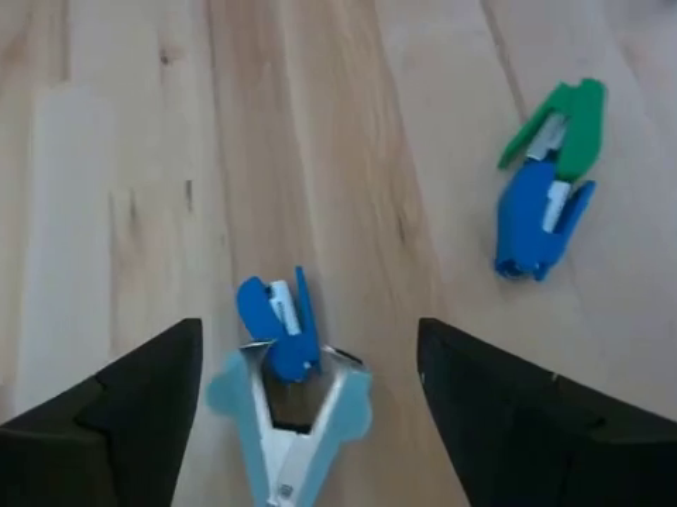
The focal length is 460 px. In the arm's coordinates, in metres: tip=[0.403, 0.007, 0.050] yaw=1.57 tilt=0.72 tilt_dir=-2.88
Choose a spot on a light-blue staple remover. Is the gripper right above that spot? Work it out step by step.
Light-blue staple remover: at (289, 414)
Going straight down, the gripper lands at: (331, 357)
Offset right in the image: about -0.018 m
Offset up in the image: about -0.017 m
Image right, in the arm's axes = (cos(yaw), sin(yaw)) = (cos(1.57), sin(1.57)) = (0.001, 1.000)
Image up, in the arm's axes = (-sin(yaw), cos(yaw)) = (-1.000, 0.001)
Move = offset right * image right + offset up * image up = -0.018 * (0.001, 1.000) + (-0.017) * (-1.000, 0.001) = (0.017, -0.018) m
New position = tip + move = (0.403, 0.007) + (0.017, -0.018) = (0.420, -0.011) m
Length of the move = sqrt(0.017^2 + (-0.018)^2) = 0.025 m
Lined up (within 0.02 m)? 0.025 >= 0.02, so no
